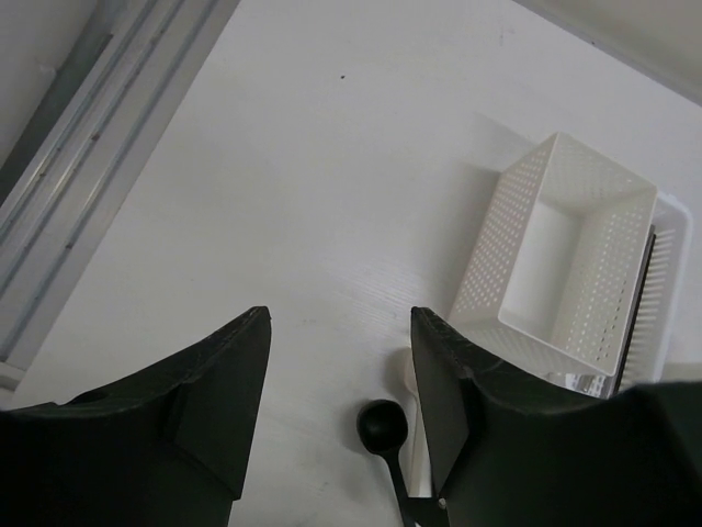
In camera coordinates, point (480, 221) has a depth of 475 mm.
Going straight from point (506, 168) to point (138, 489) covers 502 mm.
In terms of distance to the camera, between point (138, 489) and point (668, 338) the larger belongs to point (668, 338).
